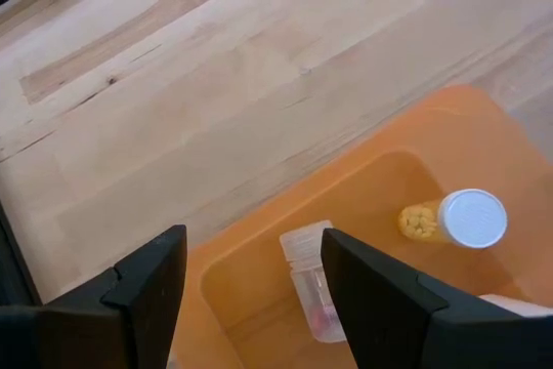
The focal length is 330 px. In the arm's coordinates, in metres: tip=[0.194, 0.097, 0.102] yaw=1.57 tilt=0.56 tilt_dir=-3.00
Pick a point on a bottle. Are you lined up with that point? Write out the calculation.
Bottle: pixel (302, 240)
Spot straight below the gripper: (260, 251)
Error right in the picture ~ 0.024 m
Error up in the picture ~ 0.006 m
Picture right, in the arm's axes = (cos(yaw), sin(yaw)) = (cos(1.57), sin(1.57)) = (0.001, 1.000)
Picture up, in the arm's axes = (-sin(yaw), cos(yaw)) = (-1.000, 0.001)
Move = error right * picture right + error up * picture up = 0.024 * (0.001, 1.000) + 0.006 * (-1.000, 0.001) = (-0.006, 0.024) m
Target = tip + move = (0.194, 0.097) + (-0.006, 0.024) = (0.188, 0.121) m
Distance to move = sqrt((-0.006)**2 + 0.024**2) = 0.025 m
Lined up (within 0.02 m)? 0.025 >= 0.02, so no
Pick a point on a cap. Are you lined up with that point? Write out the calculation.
Cap: pixel (473, 219)
Spot straight below the gripper: (260, 251)
Error right in the picture ~ 0.096 m
Error up in the picture ~ 0.013 m
Picture right, in the arm's axes = (cos(yaw), sin(yaw)) = (cos(1.57), sin(1.57)) = (0.001, 1.000)
Picture up, in the arm's axes = (-sin(yaw), cos(yaw)) = (-1.000, 0.001)
Move = error right * picture right + error up * picture up = 0.096 * (0.001, 1.000) + 0.013 * (-1.000, 0.001) = (-0.013, 0.096) m
Target = tip + move = (0.194, 0.097) + (-0.013, 0.096) = (0.181, 0.193) m
Distance to move = sqrt((-0.013)**2 + 0.096**2) = 0.097 m
Lined up (within 0.02 m)? 0.097 >= 0.02, so no
